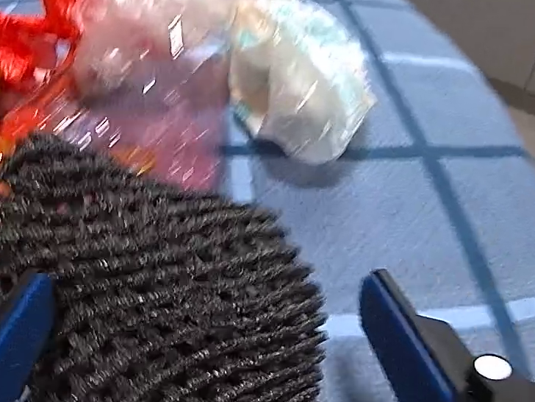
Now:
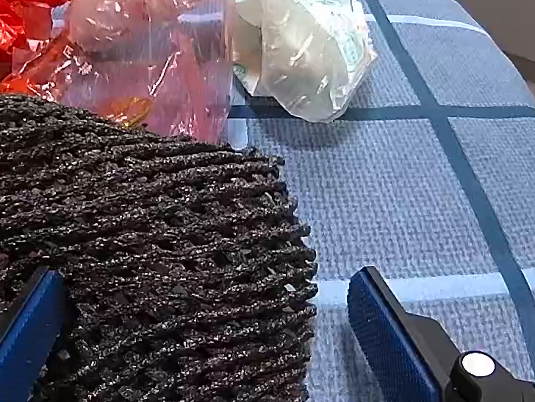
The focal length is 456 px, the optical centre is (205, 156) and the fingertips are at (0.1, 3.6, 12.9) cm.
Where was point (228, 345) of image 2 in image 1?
[257, 370]
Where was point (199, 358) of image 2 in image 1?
[231, 384]
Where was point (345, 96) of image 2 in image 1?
[345, 141]
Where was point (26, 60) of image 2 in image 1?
[33, 91]
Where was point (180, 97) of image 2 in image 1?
[187, 137]
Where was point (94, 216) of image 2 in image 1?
[137, 252]
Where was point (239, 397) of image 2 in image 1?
out of view
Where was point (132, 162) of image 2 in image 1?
[165, 204]
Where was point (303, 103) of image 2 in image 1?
[306, 147]
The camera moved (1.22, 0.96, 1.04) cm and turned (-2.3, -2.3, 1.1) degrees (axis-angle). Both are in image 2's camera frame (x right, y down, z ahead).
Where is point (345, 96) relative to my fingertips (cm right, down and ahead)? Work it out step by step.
Match in image 1: (345, 141)
Lens distortion: too large to triangulate
Estimated depth ≈ 19.5 cm
Right of the camera ≈ 6.2 cm
Down from the camera ≈ -2.7 cm
Offset = (right, down, depth) − fingertips = (6.2, -2.7, 19.5) − (0.1, 3.6, 12.9) = (6.1, -6.3, 6.6) cm
Would the fingertips close on that exact spot? no
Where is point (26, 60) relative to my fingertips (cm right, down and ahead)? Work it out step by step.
Match in image 1: (33, 91)
Lens distortion: too large to triangulate
Estimated depth ≈ 23.5 cm
Right of the camera ≈ -9.9 cm
Down from the camera ≈ -5.4 cm
Offset = (right, down, depth) − fingertips = (-9.9, -5.4, 23.5) − (0.1, 3.6, 12.9) = (-10.0, -9.0, 10.6) cm
Would the fingertips close on that exact spot? no
